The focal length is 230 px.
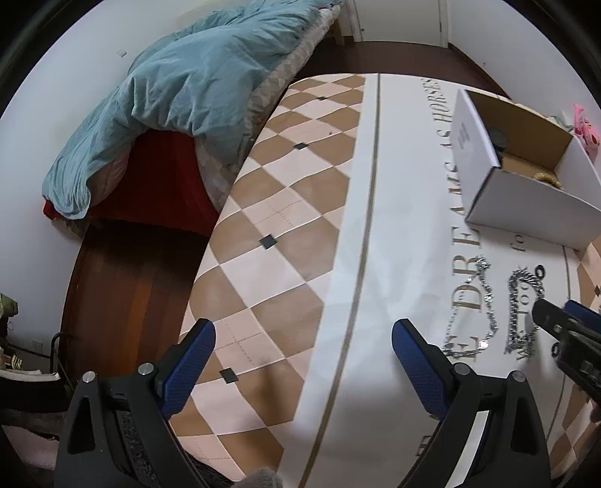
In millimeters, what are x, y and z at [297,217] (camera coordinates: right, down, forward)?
(-4, -34, 205)

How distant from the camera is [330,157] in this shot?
8.92 inches

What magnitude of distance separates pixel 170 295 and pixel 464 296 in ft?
2.916

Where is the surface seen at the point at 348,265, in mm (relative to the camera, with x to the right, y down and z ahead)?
(36, 8, 176)

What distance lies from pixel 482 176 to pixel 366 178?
0.109 metres

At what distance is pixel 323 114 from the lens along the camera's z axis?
26.4 cm

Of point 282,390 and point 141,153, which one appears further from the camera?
point 141,153

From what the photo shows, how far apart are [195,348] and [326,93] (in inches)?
14.28

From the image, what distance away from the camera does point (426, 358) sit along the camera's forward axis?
0.077 m

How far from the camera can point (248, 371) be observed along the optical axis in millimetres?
160

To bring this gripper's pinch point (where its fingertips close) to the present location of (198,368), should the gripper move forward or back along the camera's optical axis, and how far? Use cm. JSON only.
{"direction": "back", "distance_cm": 4.4}

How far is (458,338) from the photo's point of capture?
0.429 feet

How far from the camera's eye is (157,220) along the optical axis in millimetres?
596

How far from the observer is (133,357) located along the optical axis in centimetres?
70.2

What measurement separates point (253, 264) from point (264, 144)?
0.162 m

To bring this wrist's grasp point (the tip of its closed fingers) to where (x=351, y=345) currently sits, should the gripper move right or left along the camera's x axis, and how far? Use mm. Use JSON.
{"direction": "right", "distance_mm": 35}

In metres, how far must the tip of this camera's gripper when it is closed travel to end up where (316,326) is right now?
0.039

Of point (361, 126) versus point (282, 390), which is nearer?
point (282, 390)

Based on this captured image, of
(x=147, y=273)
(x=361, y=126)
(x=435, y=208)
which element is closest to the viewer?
(x=435, y=208)

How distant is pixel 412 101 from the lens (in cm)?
24.1

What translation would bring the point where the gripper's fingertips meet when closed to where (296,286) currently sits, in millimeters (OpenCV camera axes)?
(-4, -11, 49)

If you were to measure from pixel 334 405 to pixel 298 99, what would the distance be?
1.252 ft

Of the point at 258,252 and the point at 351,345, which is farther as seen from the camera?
the point at 258,252

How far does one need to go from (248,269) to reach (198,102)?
25.1 cm

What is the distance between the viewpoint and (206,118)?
259 millimetres

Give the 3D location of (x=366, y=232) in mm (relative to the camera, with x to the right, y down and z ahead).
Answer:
(53, -18, 183)

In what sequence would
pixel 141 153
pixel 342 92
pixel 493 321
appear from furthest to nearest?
pixel 141 153 → pixel 342 92 → pixel 493 321
